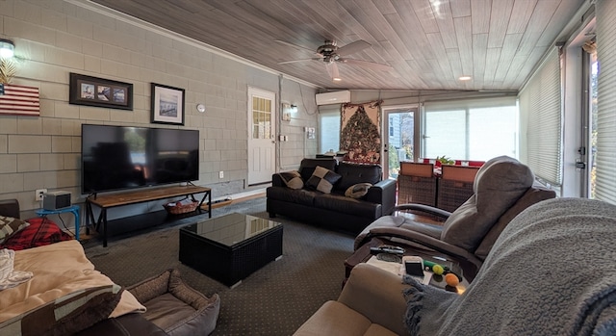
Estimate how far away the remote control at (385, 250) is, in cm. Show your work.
Opposite edges: (369, 250), (404, 250)
Real size across the view ≈ 22.9 cm
Size in pixels = 404 - 369 = 35 px
Focal length ≈ 250 px
Depth = focal length × real size / size in pixels = 250 × 22.9 / 35 = 163.6 cm
